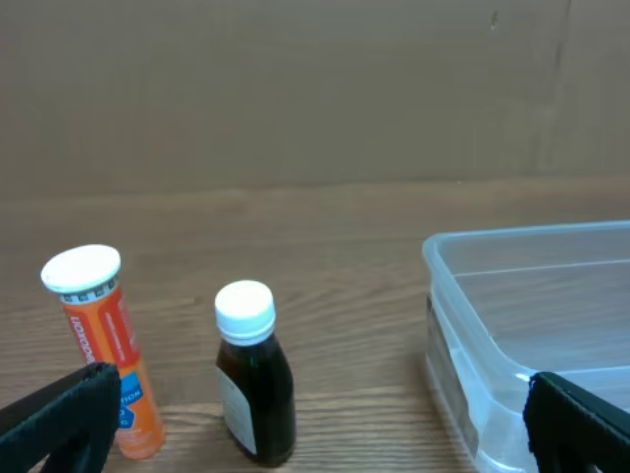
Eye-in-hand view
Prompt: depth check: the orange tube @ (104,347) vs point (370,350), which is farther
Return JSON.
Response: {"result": "point (370,350)"}

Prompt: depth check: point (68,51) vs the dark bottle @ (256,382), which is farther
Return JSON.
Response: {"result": "point (68,51)"}

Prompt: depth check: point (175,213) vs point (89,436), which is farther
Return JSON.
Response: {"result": "point (175,213)"}

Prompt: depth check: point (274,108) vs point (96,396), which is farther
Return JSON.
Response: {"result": "point (274,108)"}

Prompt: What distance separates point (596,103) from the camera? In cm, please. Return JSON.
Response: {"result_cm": 59.5}

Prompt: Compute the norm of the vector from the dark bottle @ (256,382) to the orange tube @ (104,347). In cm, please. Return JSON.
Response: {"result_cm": 7.7}

